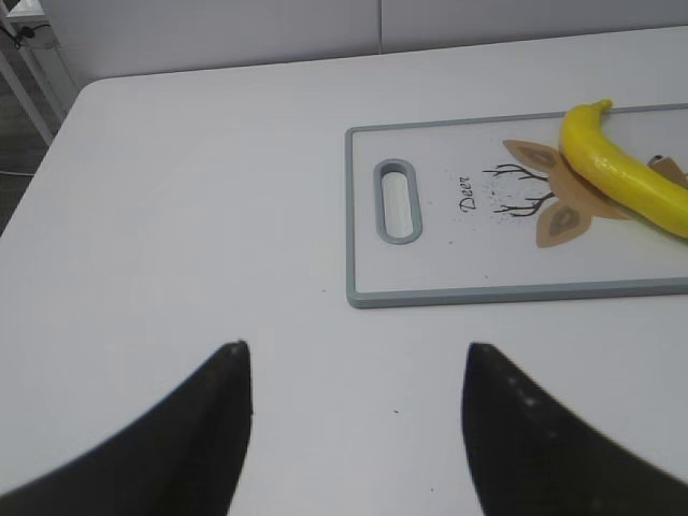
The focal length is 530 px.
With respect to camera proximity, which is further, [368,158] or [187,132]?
[187,132]

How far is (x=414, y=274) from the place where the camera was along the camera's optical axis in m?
0.429

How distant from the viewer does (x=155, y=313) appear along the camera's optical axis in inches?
16.92

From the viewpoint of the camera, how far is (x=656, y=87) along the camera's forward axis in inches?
22.89

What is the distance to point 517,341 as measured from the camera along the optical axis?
0.388 meters

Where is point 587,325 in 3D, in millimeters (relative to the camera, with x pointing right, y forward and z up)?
(178, 393, -61)

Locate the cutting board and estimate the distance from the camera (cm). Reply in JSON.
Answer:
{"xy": [431, 295], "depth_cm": 41.3}

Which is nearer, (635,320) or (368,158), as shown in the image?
(635,320)

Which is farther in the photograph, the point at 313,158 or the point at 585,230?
the point at 313,158

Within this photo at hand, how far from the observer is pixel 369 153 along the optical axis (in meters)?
0.536

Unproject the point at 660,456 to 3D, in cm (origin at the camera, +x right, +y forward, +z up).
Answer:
(19.3, 32.8, -13.2)

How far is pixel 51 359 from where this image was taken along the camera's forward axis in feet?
1.340

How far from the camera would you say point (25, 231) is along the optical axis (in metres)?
0.506

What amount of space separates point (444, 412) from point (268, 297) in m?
0.166

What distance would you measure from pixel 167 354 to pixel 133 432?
0.344 m

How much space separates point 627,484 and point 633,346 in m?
0.357

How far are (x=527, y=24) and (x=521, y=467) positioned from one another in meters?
0.686

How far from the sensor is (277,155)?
55.3cm
